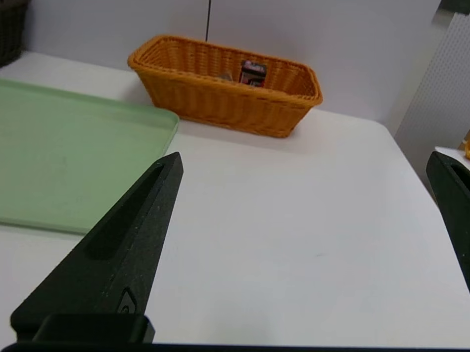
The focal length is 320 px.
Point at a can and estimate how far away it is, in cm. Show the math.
Location: (253, 73)
Opposite edges: (240, 70), (265, 77)
Span in the image = √((265 - 240)² + (77 - 70)²) = 26 px
Real span ≈ 4.2 cm
Depth = focal length × real span / span in the image = 320 × 4.2 / 26 = 51.7 cm
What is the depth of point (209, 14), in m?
0.575
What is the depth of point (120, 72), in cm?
61.9
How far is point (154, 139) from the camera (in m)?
0.450
